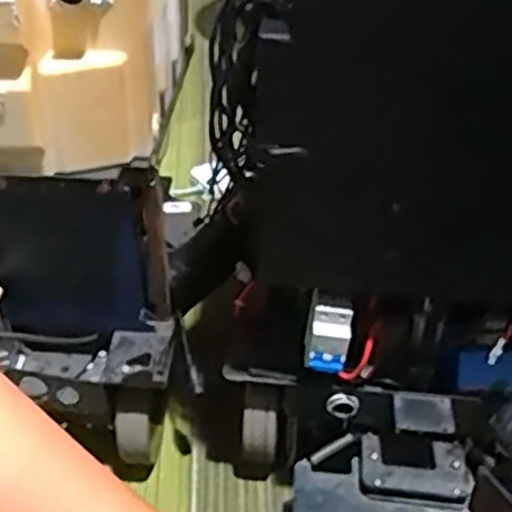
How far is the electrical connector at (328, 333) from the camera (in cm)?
75.2
